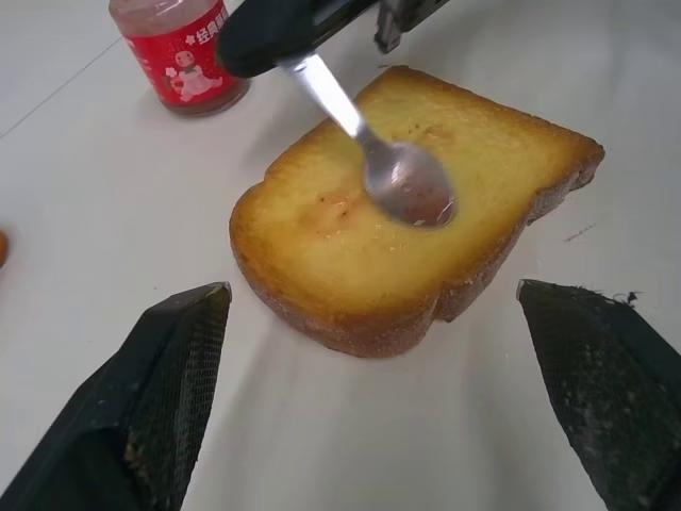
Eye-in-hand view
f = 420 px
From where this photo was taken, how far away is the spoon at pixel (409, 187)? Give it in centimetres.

15.4 cm

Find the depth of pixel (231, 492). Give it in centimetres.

13.1 cm

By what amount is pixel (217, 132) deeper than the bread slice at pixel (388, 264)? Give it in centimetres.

9.4 cm

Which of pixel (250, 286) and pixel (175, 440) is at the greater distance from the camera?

Pixel (250, 286)

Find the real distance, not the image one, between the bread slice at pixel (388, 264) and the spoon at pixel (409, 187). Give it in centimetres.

3.1 cm

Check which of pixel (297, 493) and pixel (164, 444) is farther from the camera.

Pixel (297, 493)

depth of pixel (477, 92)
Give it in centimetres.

22.2 cm

